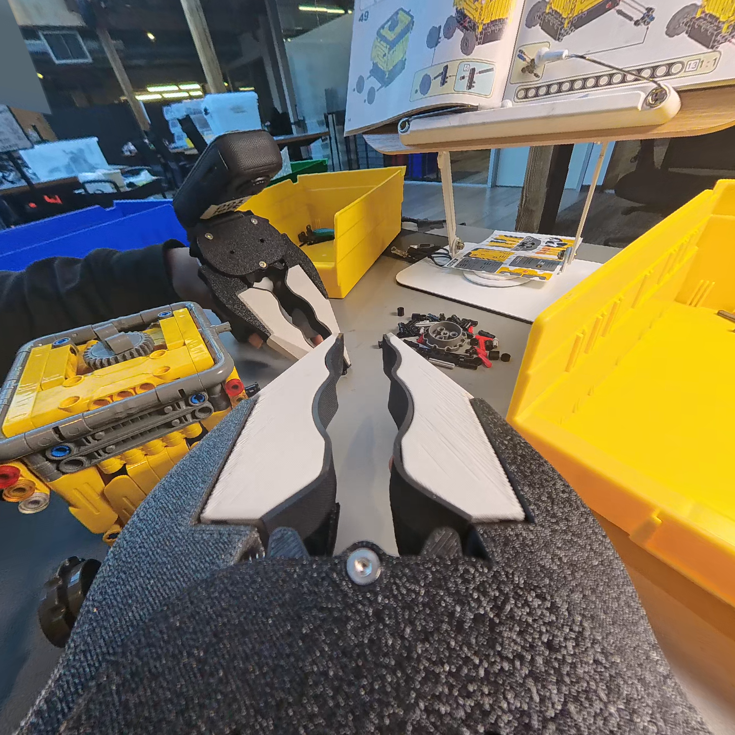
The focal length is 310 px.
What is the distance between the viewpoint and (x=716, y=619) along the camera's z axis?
129mm

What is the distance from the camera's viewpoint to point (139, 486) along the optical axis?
13.9 cm

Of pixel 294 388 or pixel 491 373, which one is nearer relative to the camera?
pixel 294 388

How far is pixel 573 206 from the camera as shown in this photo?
270.2 cm

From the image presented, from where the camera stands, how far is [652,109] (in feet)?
0.68

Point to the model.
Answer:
(111, 397)

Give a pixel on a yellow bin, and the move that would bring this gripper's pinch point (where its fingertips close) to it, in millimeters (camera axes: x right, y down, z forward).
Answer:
(636, 397), offset (190, 36, 66)

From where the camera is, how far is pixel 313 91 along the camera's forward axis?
16.256 ft

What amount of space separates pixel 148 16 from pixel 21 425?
282.96 inches

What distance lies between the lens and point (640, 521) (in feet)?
0.42

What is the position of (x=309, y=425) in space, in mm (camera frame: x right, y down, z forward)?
(-16, 16, 84)

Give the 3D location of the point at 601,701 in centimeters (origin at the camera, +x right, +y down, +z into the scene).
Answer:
(3.0, 4.2, 3.9)

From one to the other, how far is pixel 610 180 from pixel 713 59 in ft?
12.36

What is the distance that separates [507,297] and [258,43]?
690.4cm

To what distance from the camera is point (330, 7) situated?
4.38 m

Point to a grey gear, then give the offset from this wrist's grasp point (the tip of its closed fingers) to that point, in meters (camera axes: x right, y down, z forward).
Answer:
[119,348], offset (-0.118, 0.005, -0.006)

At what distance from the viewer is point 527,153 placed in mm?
3244

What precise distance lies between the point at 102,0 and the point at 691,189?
709.7cm

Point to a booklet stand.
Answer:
[497, 286]

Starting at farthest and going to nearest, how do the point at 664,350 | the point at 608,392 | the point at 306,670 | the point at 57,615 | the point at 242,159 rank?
the point at 664,350 → the point at 608,392 → the point at 242,159 → the point at 57,615 → the point at 306,670

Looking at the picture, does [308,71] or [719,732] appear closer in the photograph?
[719,732]
